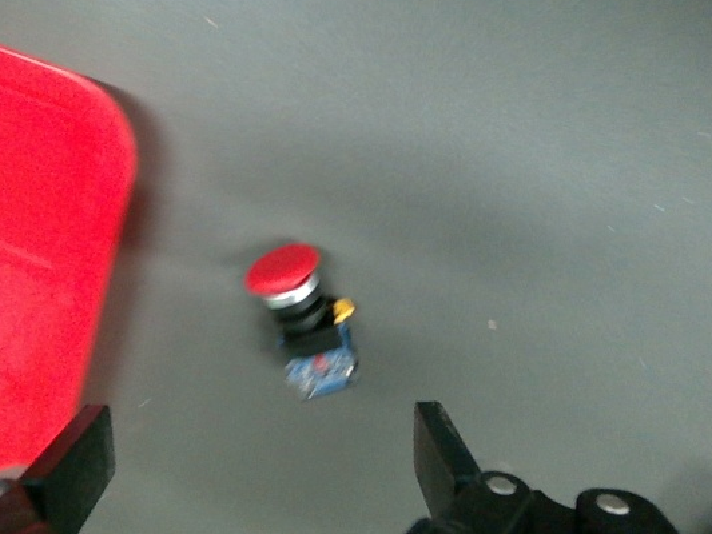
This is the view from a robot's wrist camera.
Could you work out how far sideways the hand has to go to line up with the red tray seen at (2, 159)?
Just about 14.4 cm to the left.
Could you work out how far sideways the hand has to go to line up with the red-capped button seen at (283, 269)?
Around 0.3 cm to the right.
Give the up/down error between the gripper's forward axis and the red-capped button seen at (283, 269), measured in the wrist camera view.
Estimate: 3.9 cm up.
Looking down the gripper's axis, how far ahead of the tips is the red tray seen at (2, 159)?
11.1 cm.
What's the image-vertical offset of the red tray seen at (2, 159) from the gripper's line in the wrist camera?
Go 9.6 cm up.
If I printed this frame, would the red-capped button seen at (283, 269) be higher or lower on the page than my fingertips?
The red-capped button seen at (283, 269) is higher in the frame.
